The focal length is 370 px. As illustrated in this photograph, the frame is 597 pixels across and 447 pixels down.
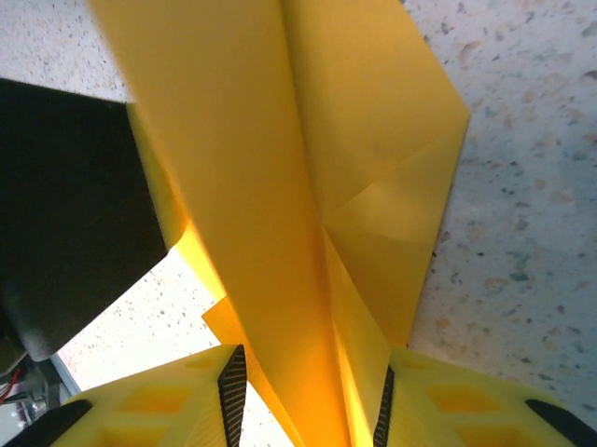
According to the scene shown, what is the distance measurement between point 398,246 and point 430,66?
0.05m

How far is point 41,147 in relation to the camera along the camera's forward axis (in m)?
0.07

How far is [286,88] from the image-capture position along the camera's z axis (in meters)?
0.10

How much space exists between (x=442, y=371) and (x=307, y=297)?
4.5 cm

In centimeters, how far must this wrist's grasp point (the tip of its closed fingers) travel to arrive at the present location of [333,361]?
2.3

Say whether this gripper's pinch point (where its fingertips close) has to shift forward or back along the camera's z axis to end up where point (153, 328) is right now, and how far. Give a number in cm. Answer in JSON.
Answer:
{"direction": "forward", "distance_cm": 10.5}

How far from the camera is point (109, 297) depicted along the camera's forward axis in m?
0.08

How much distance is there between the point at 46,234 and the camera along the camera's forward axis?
2.77 inches

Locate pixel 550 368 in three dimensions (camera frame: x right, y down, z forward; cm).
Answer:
(5.5, 3.1, 8.0)

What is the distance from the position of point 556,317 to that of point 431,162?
44 millimetres

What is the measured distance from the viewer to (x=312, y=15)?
103mm

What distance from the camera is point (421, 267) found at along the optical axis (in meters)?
0.10

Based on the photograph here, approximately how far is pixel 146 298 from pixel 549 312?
18.3 cm

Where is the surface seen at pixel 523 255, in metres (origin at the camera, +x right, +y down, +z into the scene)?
(0.050, 0.006, 0.080)

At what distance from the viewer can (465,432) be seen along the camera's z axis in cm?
5.6

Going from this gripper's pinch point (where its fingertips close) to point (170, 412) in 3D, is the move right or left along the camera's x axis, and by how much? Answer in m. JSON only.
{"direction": "left", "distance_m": 0.026}

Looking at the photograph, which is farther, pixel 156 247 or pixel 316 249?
pixel 316 249

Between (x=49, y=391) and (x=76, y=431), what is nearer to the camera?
(x=76, y=431)

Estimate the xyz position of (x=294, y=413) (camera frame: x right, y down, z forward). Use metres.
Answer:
(-0.002, 0.055, 0.108)

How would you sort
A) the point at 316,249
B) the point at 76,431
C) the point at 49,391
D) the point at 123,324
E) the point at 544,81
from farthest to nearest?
the point at 49,391 → the point at 123,324 → the point at 316,249 → the point at 544,81 → the point at 76,431

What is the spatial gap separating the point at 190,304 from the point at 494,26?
0.503ft

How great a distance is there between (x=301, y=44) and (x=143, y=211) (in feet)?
0.22

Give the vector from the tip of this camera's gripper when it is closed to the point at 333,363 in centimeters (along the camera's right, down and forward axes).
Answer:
(0.9, 0.8, 2.0)

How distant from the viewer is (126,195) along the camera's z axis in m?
0.08

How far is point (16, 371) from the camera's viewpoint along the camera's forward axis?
359mm

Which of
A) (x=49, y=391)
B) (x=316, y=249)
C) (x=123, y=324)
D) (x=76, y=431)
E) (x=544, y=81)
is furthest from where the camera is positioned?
(x=49, y=391)

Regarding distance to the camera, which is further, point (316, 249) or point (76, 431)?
point (316, 249)
